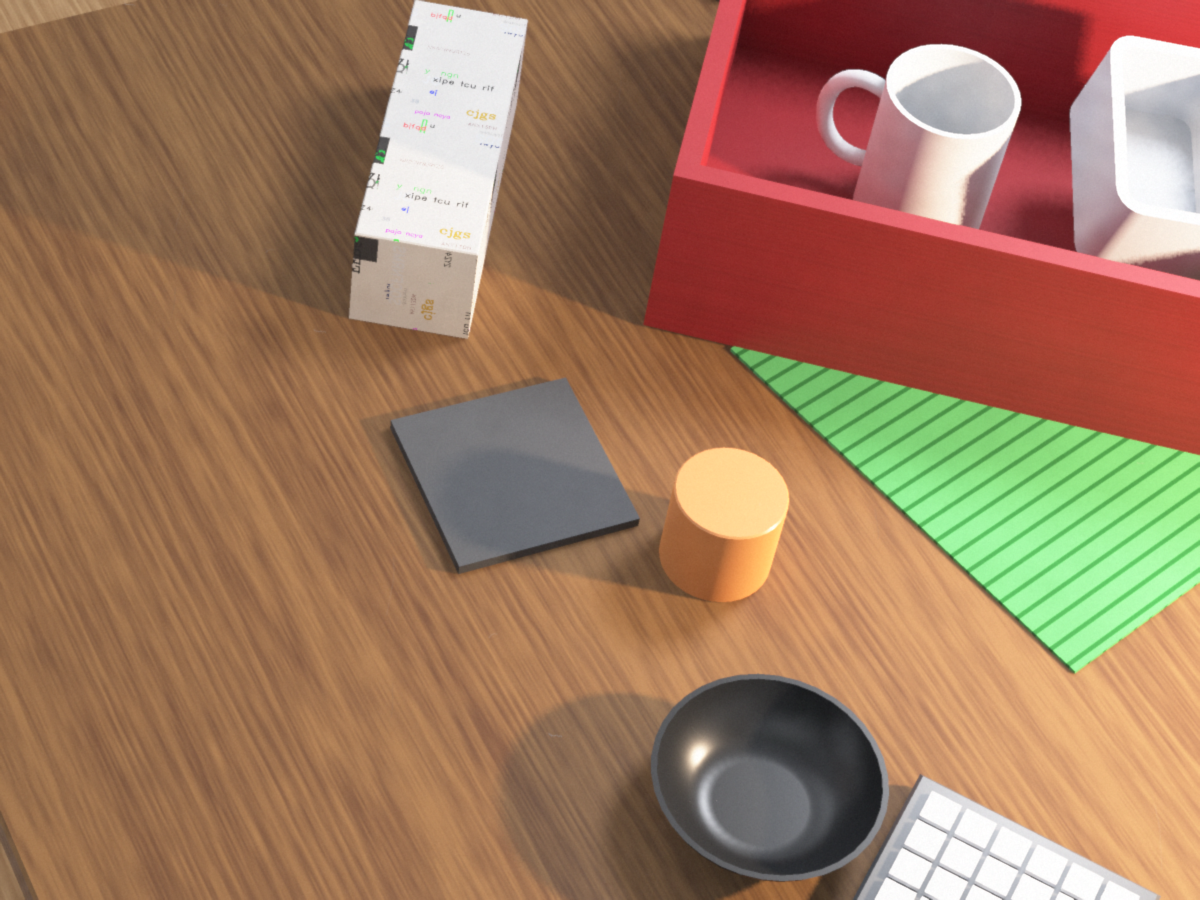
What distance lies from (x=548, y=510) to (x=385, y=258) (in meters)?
0.167

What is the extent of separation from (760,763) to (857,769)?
0.049 meters

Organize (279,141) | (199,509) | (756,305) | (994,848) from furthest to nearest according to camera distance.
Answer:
(279,141) > (756,305) > (199,509) > (994,848)

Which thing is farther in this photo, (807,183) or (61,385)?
(807,183)

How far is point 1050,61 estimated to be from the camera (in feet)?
5.098

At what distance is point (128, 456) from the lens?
1.339 m

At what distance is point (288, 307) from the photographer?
55.85 inches

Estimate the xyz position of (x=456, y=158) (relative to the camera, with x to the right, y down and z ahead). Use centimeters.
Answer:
(-8.0, -16.3, 141.1)

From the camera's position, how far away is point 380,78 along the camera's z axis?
1.545 m

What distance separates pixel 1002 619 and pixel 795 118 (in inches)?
14.92

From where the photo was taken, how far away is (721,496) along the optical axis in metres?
1.298

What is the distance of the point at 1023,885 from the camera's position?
121.9 centimetres

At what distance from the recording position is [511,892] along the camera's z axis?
120.2 cm

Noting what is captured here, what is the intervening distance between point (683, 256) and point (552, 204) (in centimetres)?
13.3

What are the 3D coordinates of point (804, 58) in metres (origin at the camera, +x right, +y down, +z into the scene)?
(0.129, -0.247, 1.591)

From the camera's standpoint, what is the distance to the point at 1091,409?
55.85 inches

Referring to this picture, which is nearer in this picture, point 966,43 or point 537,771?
point 537,771
